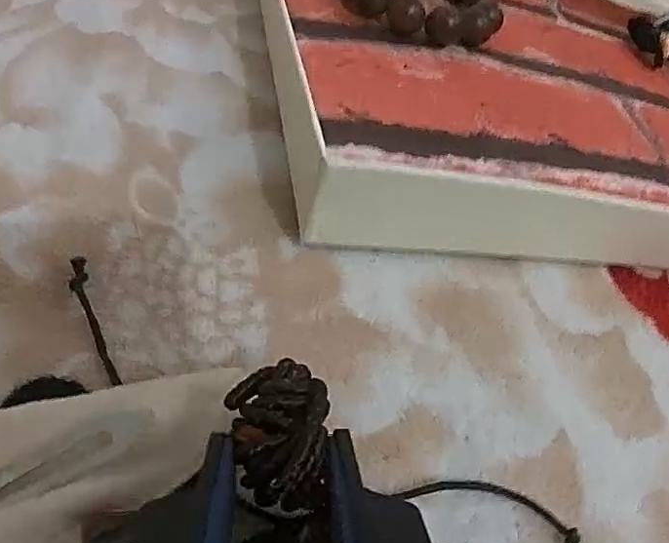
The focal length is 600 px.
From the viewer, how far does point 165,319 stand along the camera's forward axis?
0.157 metres

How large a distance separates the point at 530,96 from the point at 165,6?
7.02 inches

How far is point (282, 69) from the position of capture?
209 mm

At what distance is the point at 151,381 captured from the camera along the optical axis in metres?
0.135

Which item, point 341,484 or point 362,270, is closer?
point 341,484

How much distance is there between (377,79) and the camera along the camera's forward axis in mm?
249

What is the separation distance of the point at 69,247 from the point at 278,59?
0.342 ft

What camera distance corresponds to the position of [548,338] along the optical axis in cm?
18.8

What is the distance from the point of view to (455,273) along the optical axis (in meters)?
0.195

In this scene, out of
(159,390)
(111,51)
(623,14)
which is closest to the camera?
(159,390)

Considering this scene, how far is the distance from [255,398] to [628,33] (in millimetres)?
418

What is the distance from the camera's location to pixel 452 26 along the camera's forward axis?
0.912 feet

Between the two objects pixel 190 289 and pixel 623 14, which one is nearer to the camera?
pixel 190 289

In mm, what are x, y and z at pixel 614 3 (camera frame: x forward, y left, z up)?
(379, -210, 198)

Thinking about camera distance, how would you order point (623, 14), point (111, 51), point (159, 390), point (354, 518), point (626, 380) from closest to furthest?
1. point (354, 518)
2. point (159, 390)
3. point (626, 380)
4. point (111, 51)
5. point (623, 14)

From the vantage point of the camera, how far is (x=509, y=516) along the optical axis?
14.6 cm

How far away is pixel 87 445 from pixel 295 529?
1.90 inches

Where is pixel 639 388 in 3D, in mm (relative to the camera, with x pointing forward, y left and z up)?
(185, -105, -38)

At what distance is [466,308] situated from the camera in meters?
0.187

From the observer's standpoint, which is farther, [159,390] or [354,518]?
[159,390]

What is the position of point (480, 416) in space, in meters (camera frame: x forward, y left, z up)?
(0.164, -0.042, -0.041)

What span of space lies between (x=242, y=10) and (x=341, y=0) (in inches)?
2.21

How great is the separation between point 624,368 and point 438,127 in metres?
0.118
